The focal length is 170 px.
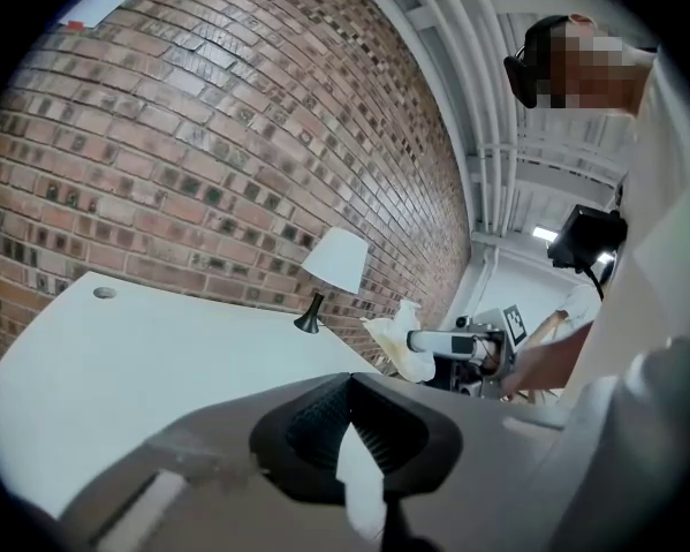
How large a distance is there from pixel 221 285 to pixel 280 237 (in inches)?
9.58

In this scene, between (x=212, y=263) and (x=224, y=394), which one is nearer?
(x=224, y=394)

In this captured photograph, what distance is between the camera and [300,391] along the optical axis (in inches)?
3.00

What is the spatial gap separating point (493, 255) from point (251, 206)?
3.339 metres

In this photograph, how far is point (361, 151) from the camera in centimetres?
65.2

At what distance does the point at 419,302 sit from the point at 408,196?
109.7cm

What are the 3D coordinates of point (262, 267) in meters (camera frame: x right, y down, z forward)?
(-0.277, -0.029, 0.550)

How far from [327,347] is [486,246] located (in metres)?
3.183

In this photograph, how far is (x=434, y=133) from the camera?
0.964m

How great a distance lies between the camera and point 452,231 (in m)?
1.713

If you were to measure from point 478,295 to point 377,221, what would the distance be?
2836 mm

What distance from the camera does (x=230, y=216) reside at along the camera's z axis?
17.16 inches

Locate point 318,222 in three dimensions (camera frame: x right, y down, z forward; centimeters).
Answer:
(-10.0, -20.1, 64.2)

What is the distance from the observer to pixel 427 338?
0.583ft

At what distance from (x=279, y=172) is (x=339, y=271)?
0.366 metres

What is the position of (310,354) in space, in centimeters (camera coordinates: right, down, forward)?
(-9.5, 21.6, 44.7)

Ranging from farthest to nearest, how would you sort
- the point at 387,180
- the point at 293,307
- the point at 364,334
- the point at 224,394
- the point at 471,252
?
the point at 471,252 → the point at 364,334 → the point at 387,180 → the point at 293,307 → the point at 224,394

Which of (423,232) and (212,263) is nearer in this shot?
(212,263)

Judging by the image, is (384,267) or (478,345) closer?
(478,345)

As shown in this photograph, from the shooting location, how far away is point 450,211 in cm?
153.0

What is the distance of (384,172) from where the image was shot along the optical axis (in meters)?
0.778

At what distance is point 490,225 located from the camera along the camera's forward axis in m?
2.276

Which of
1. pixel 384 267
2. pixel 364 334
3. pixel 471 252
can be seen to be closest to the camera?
pixel 384 267
